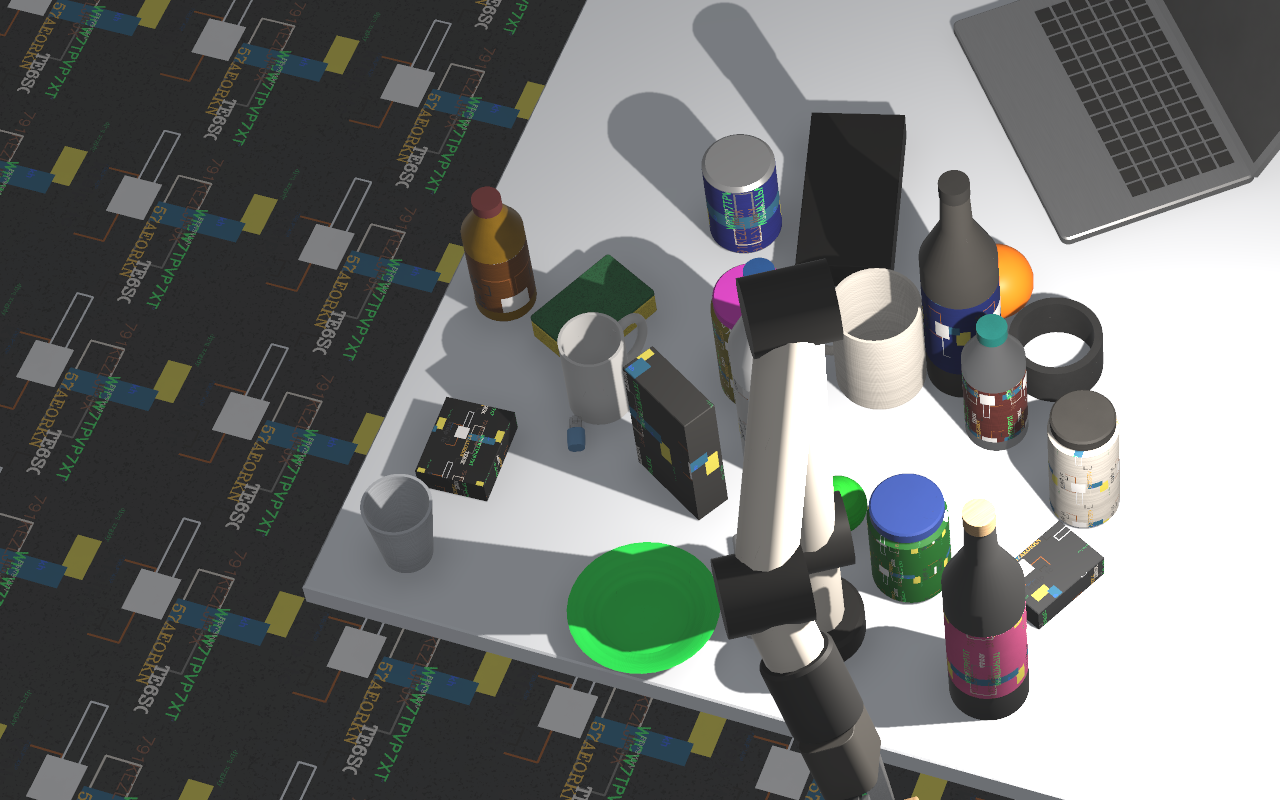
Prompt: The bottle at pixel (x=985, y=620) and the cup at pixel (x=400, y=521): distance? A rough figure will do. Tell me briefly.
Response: Looks like 64 centimetres.

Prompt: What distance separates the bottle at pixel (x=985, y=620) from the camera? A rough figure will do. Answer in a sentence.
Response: The bottle at pixel (x=985, y=620) sits about 401 centimetres away.

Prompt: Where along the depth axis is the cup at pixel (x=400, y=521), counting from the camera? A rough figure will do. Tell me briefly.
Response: Around 432 centimetres.

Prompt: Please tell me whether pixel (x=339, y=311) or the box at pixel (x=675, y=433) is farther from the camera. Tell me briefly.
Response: Pixel (x=339, y=311), I'd say.

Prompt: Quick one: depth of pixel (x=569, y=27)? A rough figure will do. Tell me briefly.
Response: Looks like 573 centimetres.

